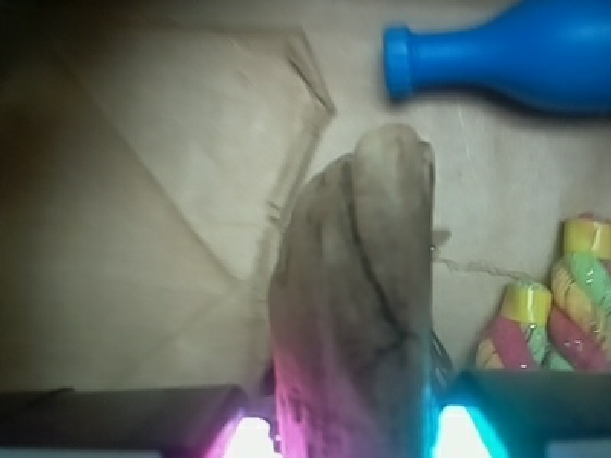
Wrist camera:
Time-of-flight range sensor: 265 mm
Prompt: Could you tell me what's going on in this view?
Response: A close-up shows a greyish-brown object with dark crease-like lines between two dark gripper fingers, with pink and cyan light glowing near their tips. Behind it is a pale tan surface with folds or creases on the left. A blue bottle- or pin-shaped object lies at the top right, and colourful twisted pieces with yellow ends sit at the right.

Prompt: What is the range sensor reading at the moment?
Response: The range sensor reads 265 mm.

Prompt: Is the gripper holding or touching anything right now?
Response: It appears to be holding a greyish-brown object with dark lines on it between its two fingers.

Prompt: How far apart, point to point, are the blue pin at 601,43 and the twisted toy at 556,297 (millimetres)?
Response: 66

